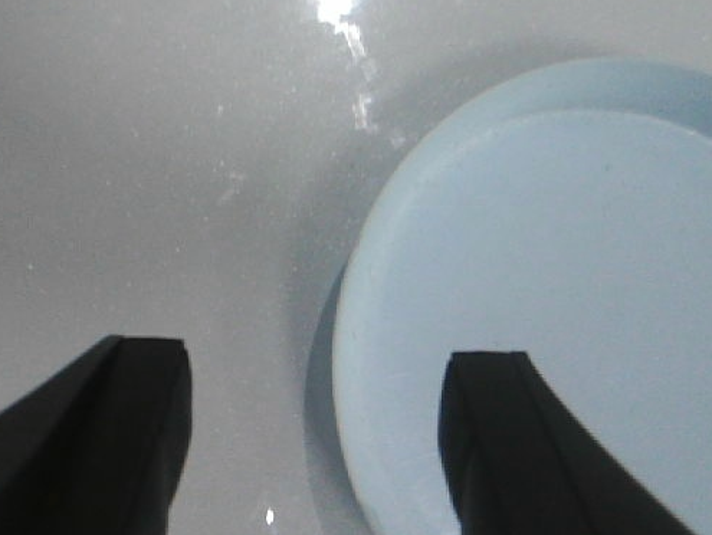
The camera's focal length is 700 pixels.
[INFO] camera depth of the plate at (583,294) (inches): 9.0
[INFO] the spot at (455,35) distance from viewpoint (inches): 9.1
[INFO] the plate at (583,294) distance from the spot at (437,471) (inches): 2.8
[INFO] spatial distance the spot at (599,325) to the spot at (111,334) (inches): 5.9
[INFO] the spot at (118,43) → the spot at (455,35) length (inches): 4.2
